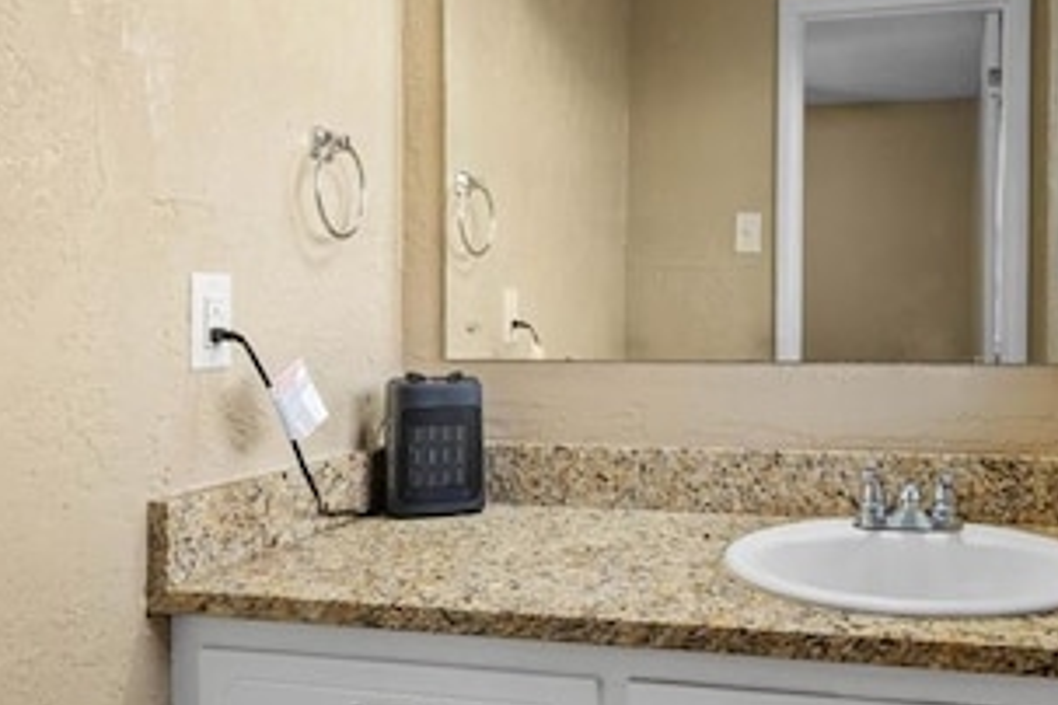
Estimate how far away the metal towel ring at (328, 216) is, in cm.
152.5
